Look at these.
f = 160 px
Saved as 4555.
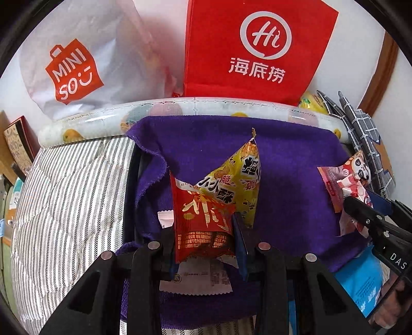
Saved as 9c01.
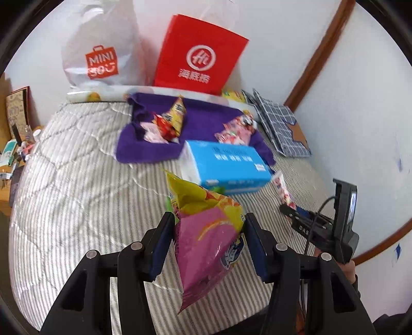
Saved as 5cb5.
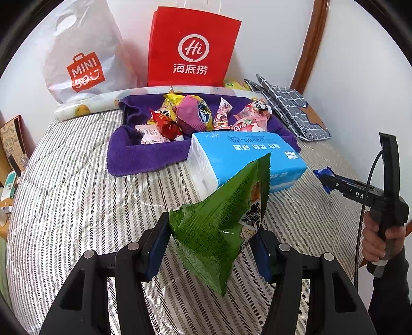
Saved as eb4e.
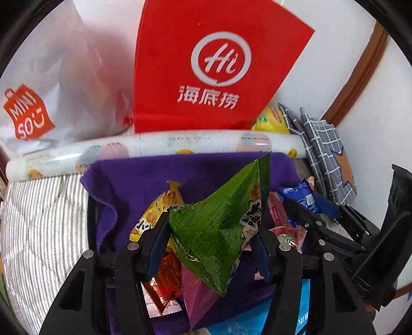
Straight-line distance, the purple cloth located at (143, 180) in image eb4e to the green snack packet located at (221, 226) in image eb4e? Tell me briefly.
approx 0.152m

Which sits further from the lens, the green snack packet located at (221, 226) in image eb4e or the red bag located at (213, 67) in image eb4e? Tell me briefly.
Farther: the red bag

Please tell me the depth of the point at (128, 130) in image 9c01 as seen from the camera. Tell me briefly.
0.245m or so.

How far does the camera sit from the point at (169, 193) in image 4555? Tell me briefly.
Estimated at 0.155m.

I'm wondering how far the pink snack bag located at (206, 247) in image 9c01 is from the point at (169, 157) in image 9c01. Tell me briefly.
Around 0.224m.

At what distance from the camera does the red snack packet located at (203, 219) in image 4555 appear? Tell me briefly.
0.089m or so.

